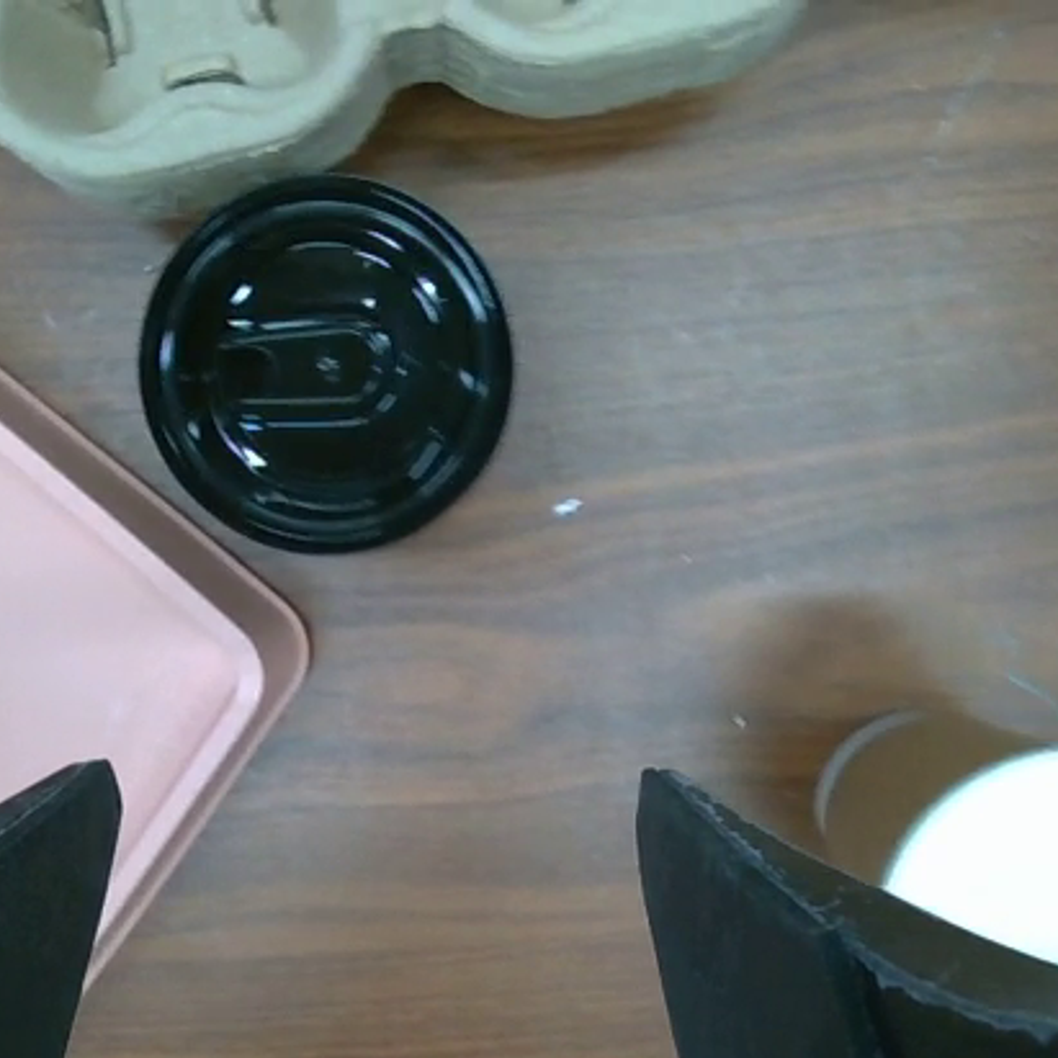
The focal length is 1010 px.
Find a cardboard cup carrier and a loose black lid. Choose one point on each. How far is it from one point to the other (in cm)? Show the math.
Cardboard cup carrier: pixel (364, 78), depth ≈ 23.6 cm
Loose black lid: pixel (328, 364), depth ≈ 25.5 cm
Difference across the image ≈ 6.4 cm
Depth difference = 25.5 - 23.6 = 1.9 cm
Distance = sqrt(difference across the image^2 + depth difference^2) = sqrt(6.4^2 + 1.9^2) = 6.7 cm
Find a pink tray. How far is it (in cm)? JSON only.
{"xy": [27, 619], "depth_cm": 31.5}
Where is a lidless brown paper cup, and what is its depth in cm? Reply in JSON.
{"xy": [1056, 861], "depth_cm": 23.2}
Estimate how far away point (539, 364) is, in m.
0.31
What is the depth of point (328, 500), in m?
0.26
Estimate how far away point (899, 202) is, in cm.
29.6
